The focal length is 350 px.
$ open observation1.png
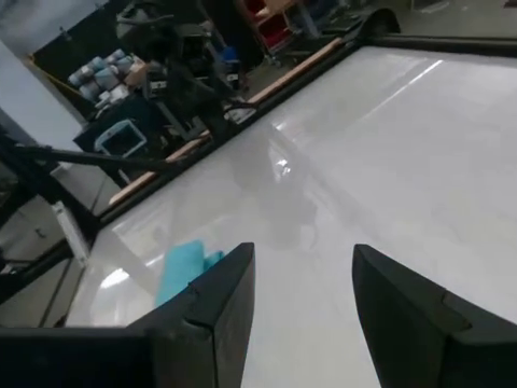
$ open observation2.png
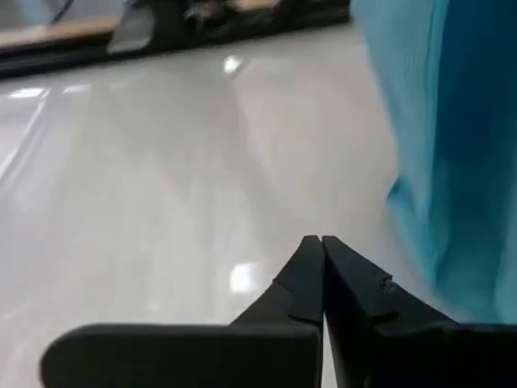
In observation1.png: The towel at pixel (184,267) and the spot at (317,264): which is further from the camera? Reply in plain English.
The towel at pixel (184,267) is the farther one.

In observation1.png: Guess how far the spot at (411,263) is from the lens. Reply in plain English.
Roughly 11.2 inches from the viewpoint.

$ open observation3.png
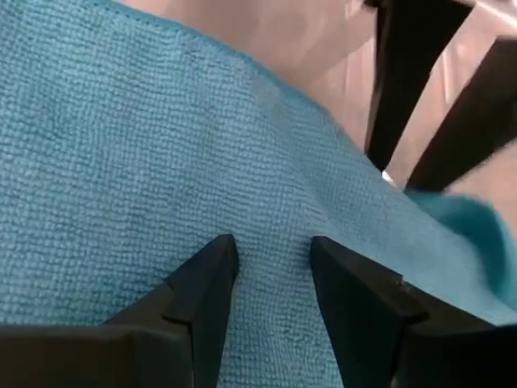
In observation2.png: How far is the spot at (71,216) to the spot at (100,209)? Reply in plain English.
Somewhere around 0.9 inches.

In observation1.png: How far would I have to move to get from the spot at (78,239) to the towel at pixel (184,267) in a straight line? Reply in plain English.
Roughly 16.6 inches.

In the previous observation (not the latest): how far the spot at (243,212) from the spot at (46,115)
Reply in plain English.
Just about 11.2 inches.

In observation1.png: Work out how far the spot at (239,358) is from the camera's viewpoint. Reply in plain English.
The camera is 3.2 inches from the spot at (239,358).

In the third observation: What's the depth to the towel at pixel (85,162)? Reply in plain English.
It's about 3.7 inches away.

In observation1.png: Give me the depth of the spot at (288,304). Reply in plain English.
Maybe 12.9 inches.

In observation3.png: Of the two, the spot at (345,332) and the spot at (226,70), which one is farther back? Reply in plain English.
The spot at (226,70) is the farther one.

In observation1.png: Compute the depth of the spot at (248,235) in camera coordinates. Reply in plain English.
Roughly 17.9 inches.

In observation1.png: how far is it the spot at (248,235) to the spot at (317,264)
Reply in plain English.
The distance is about 5.3 inches.

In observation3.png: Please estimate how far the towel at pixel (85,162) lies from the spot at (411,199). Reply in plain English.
approx 4.4 inches

